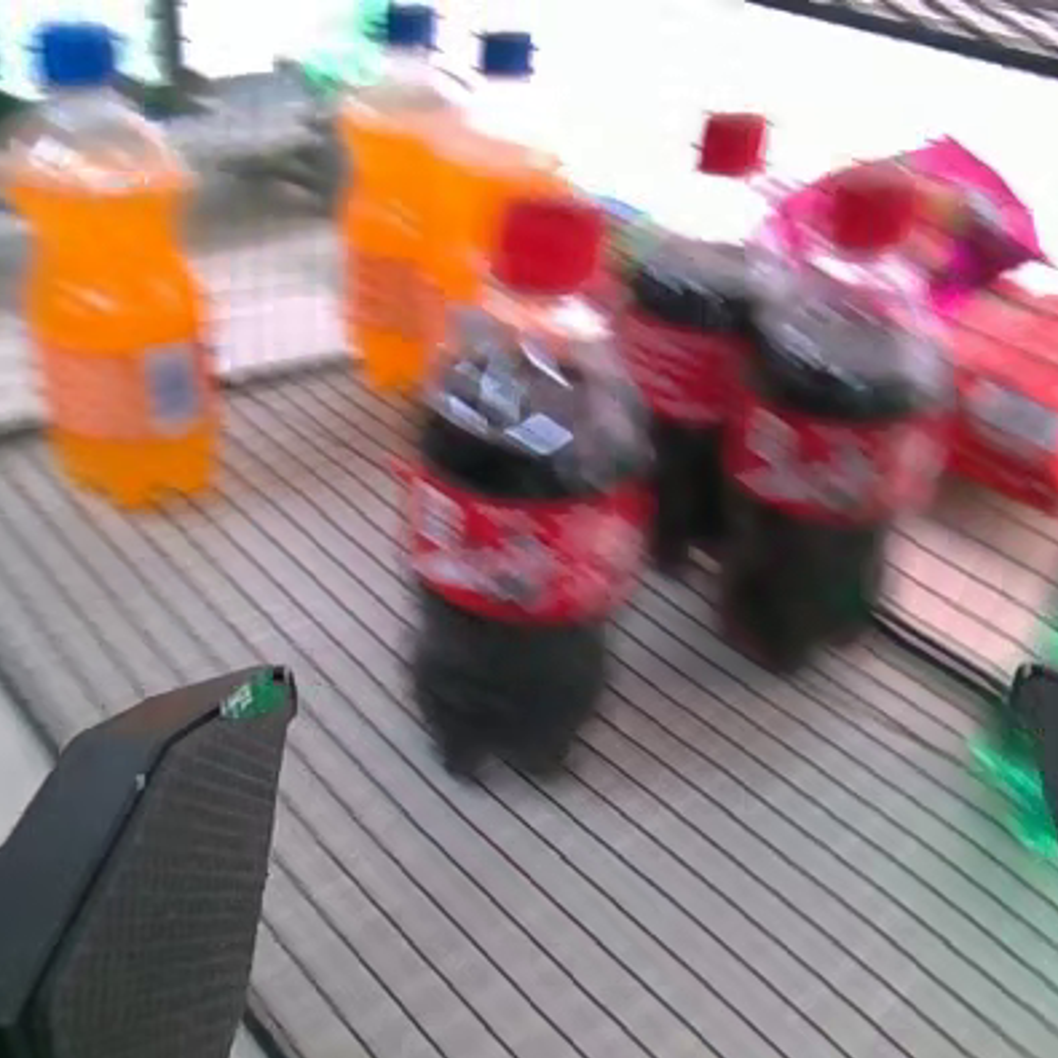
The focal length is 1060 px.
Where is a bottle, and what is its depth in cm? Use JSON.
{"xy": [95, 180], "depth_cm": 33.8}
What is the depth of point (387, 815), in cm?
30.7
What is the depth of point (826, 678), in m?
0.378
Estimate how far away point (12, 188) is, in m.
0.339
